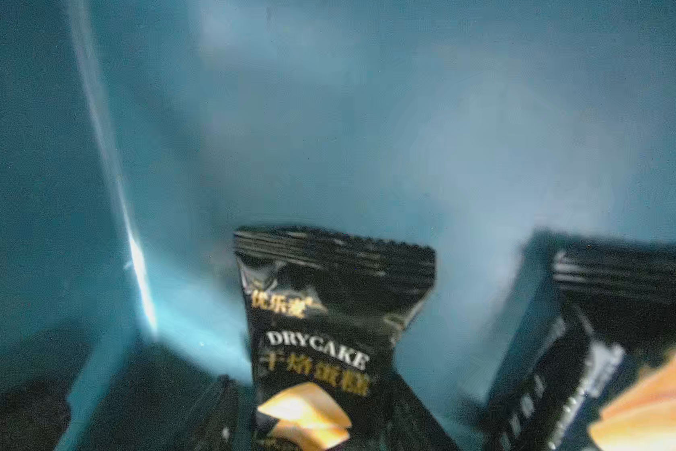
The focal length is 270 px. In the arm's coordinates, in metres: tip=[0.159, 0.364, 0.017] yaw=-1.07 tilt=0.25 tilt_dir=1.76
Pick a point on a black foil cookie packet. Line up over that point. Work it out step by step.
Black foil cookie packet: pixel (335, 291)
Spot straight below the gripper: (324, 376)
Gap right in the image ≈ 0.003 m
Gap up in the image ≈ 0.037 m
Image right, in the arm's axes = (cos(yaw), sin(yaw)) = (cos(-1.07), sin(-1.07)) = (0.480, -0.877)
Image up, in the arm's axes = (-sin(yaw), cos(yaw)) = (0.877, 0.480)
Move = gap right × image right + gap up × image up = 0.003 × (0.480, -0.877) + 0.037 × (0.877, 0.480) = (0.034, 0.015) m
Target = tip + move = (0.159, 0.364) + (0.034, 0.015) = (0.193, 0.379) m
Distance to move = √(0.034² + 0.015²) = 0.037 m
Lined up before the move (within 0.02 m)? 0.037 ≥ 0.02, so no
